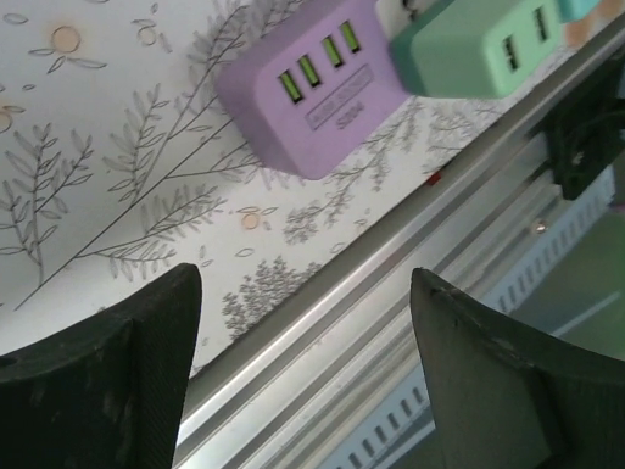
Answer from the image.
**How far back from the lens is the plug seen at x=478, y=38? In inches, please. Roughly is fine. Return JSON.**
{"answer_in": 6}

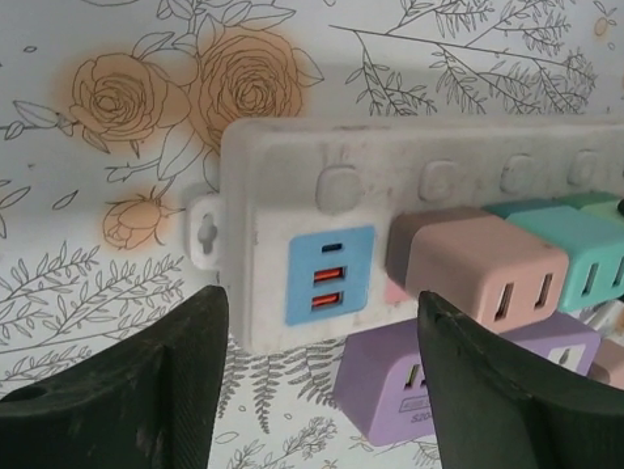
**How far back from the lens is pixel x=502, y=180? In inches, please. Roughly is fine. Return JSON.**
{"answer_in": 8}

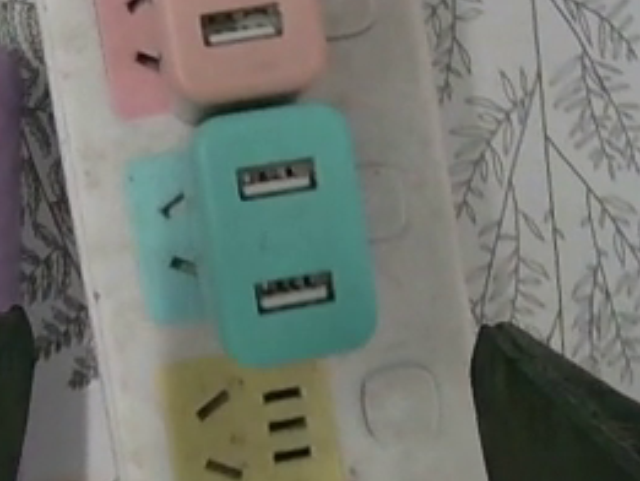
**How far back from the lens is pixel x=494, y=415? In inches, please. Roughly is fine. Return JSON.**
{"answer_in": 5}

